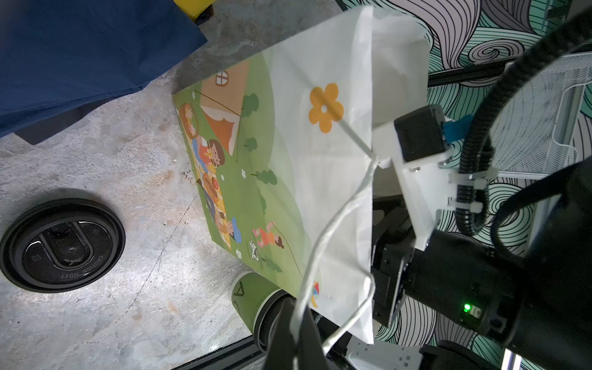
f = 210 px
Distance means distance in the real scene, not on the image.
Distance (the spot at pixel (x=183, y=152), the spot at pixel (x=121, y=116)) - 3.0 in
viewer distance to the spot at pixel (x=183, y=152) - 11.6 in
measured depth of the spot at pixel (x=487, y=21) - 20.0 in
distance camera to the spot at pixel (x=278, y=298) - 12.3 in
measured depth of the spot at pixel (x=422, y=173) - 5.4 in
